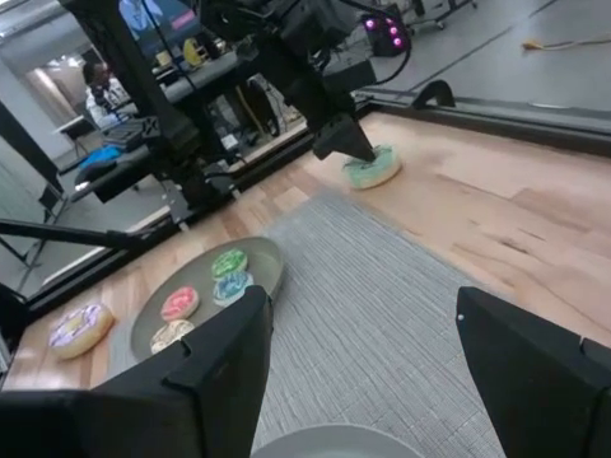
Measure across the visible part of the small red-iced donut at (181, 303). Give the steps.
True size ≈ 4.8 cm
Opposite edges: (165, 320), (194, 290)
Size in the image = √((194 - 165)² + (320 - 290)²) = 42 px
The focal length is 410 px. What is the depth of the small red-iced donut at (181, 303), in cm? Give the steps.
Distance = focal length × true size / size in the image = 410 × 4.8 / 42 = 46.9 cm
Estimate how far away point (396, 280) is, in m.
0.396
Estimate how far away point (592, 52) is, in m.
2.548
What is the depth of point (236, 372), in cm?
7.5
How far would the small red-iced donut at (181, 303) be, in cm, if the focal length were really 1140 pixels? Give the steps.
Distance = focal length × true size / size in the image = 1140 × 4.8 / 42 = 130.3 cm
